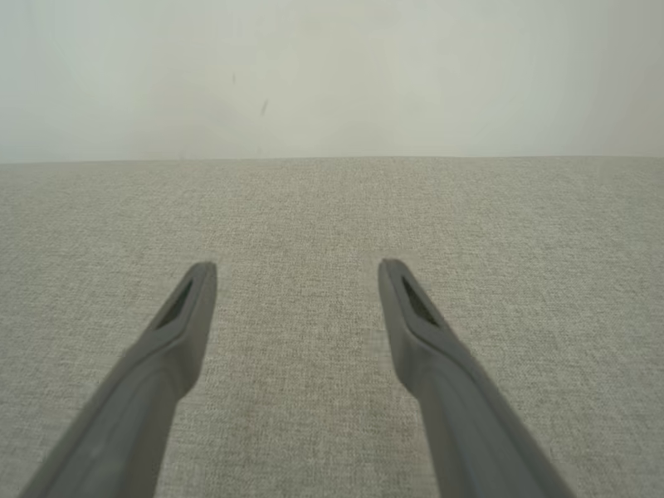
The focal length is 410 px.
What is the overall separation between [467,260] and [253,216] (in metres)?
0.130

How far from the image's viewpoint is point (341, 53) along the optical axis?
44.2 cm

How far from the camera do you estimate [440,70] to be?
17.66 inches

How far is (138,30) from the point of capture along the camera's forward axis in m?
0.435

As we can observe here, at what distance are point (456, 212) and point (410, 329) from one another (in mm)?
188

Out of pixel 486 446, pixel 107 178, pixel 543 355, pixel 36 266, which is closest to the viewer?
pixel 486 446

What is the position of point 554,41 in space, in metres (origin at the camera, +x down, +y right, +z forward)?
(-0.218, 0.233, 0.425)

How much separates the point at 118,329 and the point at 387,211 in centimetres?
16.7

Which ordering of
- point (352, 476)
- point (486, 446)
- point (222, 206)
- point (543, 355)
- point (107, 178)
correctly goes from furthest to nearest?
1. point (107, 178)
2. point (222, 206)
3. point (543, 355)
4. point (352, 476)
5. point (486, 446)

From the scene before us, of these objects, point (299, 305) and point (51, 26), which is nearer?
point (299, 305)

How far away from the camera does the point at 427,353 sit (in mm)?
83

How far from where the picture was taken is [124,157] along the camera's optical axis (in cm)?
52.5

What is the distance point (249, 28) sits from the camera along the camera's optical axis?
431 millimetres

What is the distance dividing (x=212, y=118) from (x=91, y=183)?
213 mm

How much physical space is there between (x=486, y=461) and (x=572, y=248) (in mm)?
204

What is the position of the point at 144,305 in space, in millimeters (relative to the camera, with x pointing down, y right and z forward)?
(27, -91, 195)

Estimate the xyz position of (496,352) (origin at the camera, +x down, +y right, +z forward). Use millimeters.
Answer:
(43, 68, 175)

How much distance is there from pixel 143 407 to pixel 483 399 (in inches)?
2.28

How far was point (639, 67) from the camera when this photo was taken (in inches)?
17.10

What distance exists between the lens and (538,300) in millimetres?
198

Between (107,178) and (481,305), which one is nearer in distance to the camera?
(481,305)

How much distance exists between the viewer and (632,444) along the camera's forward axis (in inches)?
5.75

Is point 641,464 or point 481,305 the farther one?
point 481,305
